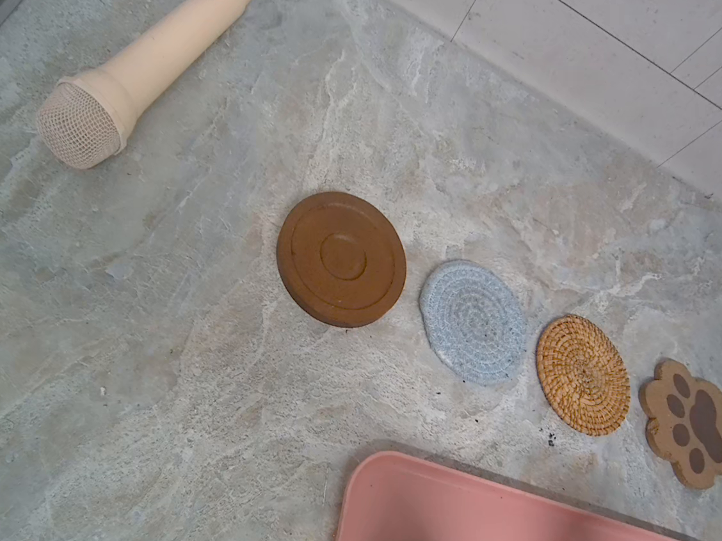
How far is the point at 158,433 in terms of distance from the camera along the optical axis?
0.254m

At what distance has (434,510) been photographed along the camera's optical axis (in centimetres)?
29.5

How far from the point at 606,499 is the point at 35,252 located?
1.549ft

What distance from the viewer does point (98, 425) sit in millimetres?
244

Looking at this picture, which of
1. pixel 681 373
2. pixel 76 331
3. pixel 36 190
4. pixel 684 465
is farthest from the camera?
pixel 681 373

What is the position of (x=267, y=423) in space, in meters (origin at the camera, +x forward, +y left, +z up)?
(0.281, 0.064, -0.099)

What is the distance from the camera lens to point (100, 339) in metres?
0.264

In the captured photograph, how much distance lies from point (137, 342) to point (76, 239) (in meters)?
0.079

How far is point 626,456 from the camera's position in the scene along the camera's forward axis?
385mm

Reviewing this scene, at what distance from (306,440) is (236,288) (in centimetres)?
11.4

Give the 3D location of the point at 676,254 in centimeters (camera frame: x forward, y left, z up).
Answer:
(53.3, -37.2, 1.4)

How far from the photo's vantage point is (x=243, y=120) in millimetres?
375

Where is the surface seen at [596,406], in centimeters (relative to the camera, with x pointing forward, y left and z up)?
(38.9, -21.3, -11.8)

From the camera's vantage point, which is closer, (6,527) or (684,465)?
(6,527)

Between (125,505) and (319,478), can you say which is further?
(319,478)

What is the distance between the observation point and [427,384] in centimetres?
33.8

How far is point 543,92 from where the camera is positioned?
1.908 feet

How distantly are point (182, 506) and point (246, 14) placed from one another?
397 millimetres

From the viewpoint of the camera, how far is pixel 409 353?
0.344 meters

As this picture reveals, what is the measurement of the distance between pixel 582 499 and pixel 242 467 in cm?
28.2

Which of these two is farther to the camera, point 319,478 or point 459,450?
point 459,450

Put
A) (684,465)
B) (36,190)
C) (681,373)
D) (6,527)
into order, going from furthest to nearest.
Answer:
1. (681,373)
2. (684,465)
3. (36,190)
4. (6,527)

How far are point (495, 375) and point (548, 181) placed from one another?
0.776ft
